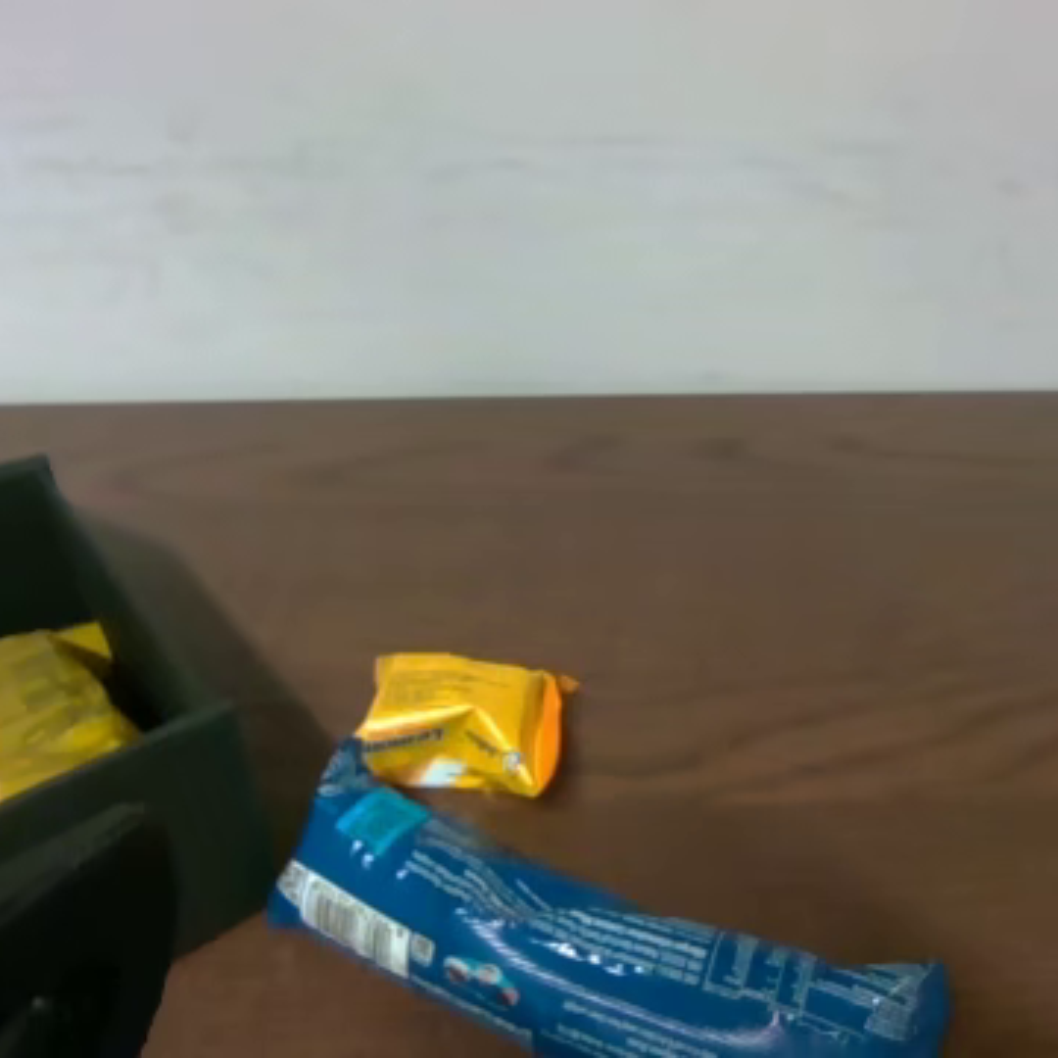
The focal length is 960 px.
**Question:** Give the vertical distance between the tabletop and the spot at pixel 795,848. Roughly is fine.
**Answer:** 0 centimeters.

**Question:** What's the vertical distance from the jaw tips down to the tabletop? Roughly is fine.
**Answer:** 16 centimeters.

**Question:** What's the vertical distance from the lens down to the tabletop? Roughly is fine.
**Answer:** 24 centimeters.

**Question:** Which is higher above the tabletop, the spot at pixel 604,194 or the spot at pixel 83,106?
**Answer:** The spot at pixel 83,106.

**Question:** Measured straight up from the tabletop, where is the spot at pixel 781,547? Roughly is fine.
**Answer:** 0 centimeters.

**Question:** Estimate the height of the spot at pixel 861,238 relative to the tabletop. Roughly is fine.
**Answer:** 9 centimeters.

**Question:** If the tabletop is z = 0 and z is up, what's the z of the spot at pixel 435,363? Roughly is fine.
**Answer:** 2 centimeters.

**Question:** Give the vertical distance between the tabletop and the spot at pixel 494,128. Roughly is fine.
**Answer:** 16 centimeters.

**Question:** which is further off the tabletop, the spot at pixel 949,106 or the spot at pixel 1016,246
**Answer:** The spot at pixel 949,106.

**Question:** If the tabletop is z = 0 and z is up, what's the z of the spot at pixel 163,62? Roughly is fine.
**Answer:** 19 centimeters.

